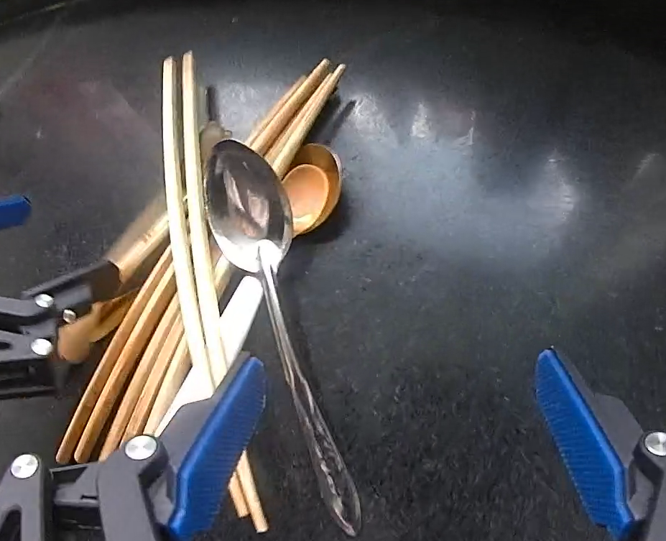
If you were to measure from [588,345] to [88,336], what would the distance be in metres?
0.225

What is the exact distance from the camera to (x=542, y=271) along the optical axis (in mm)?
165

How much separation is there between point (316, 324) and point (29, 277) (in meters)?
0.194

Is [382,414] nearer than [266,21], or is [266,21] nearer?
[382,414]

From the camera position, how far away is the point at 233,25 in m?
0.246

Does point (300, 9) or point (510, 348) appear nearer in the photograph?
point (510, 348)

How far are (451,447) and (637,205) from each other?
133mm

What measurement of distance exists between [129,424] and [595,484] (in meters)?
0.188

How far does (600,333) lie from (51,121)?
0.367 metres

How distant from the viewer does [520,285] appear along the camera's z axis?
166 millimetres

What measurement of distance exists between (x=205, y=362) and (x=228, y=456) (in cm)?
9.3

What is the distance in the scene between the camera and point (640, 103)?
17.3cm

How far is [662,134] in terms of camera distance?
0.166m

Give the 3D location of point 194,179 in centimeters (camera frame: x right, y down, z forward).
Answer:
(-6.6, -4.1, 19.7)

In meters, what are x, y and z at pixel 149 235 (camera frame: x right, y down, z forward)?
(-0.094, -0.016, 0.210)

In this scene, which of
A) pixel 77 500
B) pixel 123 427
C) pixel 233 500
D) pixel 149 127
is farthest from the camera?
pixel 149 127

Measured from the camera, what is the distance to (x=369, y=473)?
16.0cm

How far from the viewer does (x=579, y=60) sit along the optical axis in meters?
0.187

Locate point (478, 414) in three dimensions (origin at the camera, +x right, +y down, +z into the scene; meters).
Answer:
(0.054, 0.056, 0.157)

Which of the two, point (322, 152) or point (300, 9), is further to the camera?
point (300, 9)

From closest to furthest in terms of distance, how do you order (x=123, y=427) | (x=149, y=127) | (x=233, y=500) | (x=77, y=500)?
1. (x=77, y=500)
2. (x=233, y=500)
3. (x=123, y=427)
4. (x=149, y=127)

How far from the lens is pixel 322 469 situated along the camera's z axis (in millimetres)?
164

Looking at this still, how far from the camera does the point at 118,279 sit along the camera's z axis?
19.7 centimetres
